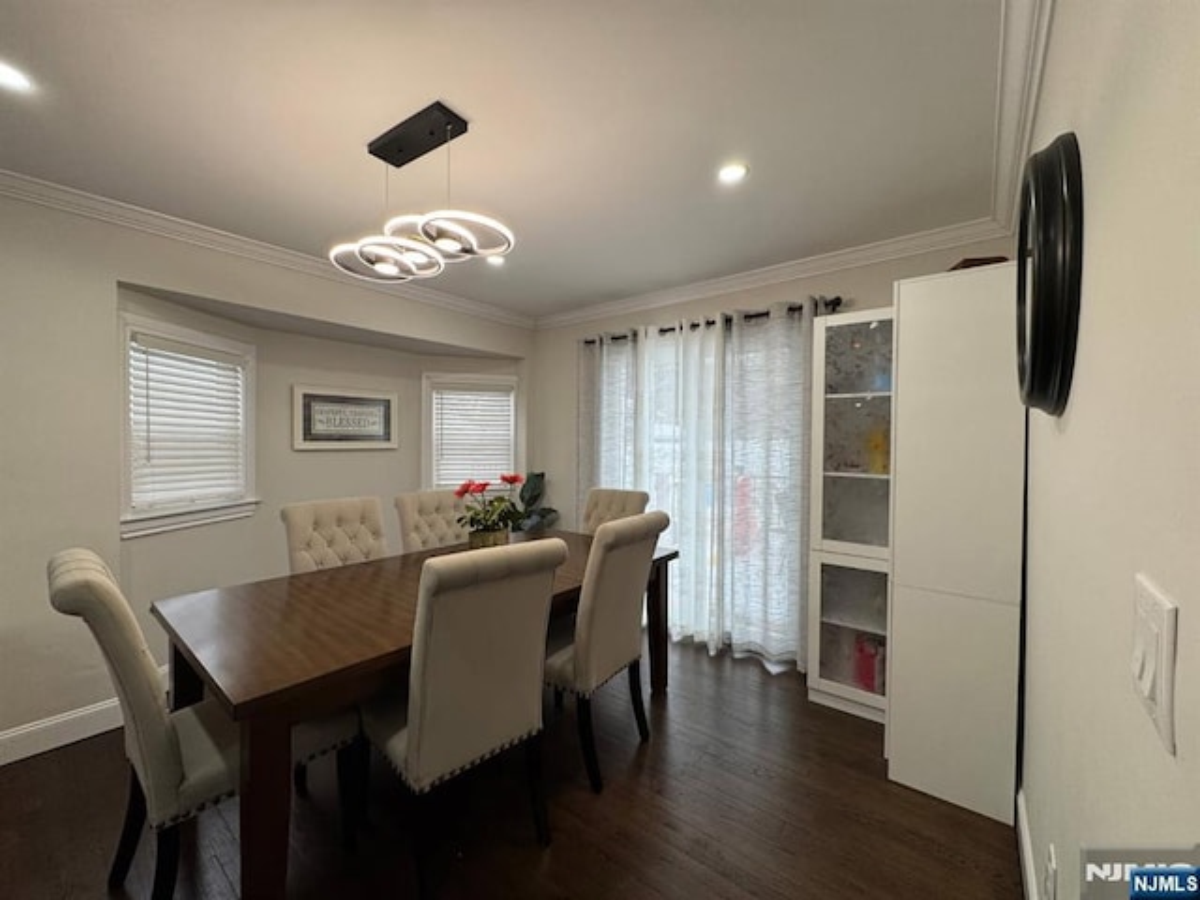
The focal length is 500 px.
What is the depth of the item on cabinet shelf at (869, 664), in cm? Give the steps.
Edge pixels: (870, 634), (869, 692)
Physical size ~ 32.1 cm
Apparent size = sqrt((870 - 869)**2 + (692 - 634)**2) = 58 px
Distance from the camera = focal length * physical size / apparent size = 500 * 32.1 / 58 = 276.7 cm
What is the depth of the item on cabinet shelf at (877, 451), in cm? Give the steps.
Edge pixels: (877, 428), (877, 474)
Physical size ~ 25.3 cm
Apparent size = 474 - 428 = 46 px
Distance from the camera = focal length * physical size / apparent size = 500 * 25.3 / 46 = 275.0 cm
